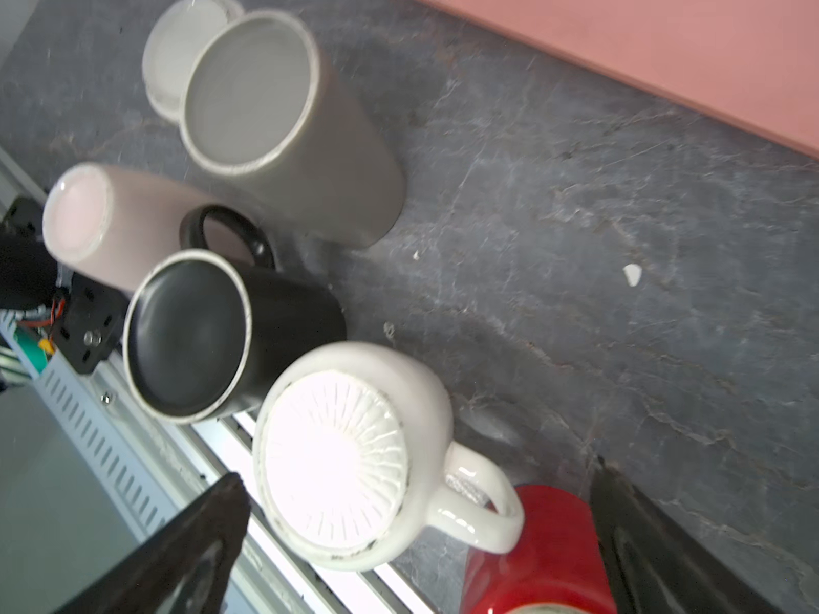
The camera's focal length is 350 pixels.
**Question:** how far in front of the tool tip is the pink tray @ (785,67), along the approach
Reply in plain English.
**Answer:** 6.7 inches or so.

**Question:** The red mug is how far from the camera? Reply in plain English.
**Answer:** 5.1 inches from the camera.

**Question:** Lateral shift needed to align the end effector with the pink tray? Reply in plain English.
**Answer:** For the pink tray: 8.4 inches right.

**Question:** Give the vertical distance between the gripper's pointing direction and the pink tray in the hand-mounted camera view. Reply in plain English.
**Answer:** 4.3 inches up relative to the gripper axis.

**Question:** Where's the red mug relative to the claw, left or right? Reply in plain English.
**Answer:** Right, judging by the image.

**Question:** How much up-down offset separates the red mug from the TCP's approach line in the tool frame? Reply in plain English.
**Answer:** Roughly 2.4 inches down.

